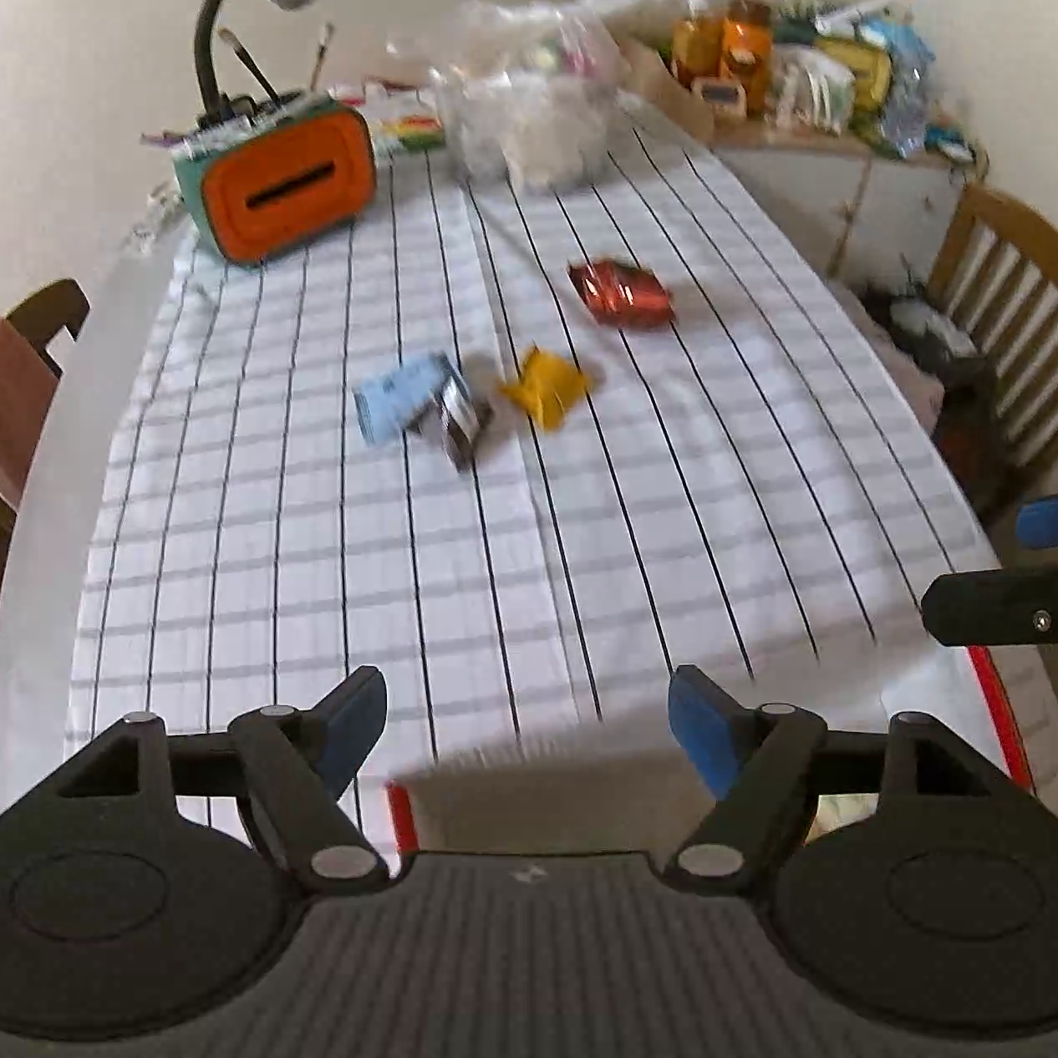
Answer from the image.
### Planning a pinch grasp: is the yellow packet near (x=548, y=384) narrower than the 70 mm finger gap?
yes

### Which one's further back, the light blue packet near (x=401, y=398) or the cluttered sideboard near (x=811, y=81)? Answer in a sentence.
Out of the light blue packet near (x=401, y=398) and the cluttered sideboard near (x=811, y=81), the one further from the camera is the cluttered sideboard.

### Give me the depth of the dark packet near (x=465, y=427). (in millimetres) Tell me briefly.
The dark packet near (x=465, y=427) sits 416 mm from the camera.

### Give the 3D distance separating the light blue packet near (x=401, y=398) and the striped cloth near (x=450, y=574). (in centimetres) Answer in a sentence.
A string stretched from the light blue packet near (x=401, y=398) to the striped cloth near (x=450, y=574) would measure 14.6 cm.

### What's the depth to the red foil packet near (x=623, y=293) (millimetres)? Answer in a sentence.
The red foil packet near (x=623, y=293) is at a depth of 447 mm.

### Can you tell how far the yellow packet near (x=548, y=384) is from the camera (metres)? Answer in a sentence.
The z-distance from the camera to the yellow packet near (x=548, y=384) is 0.448 m.

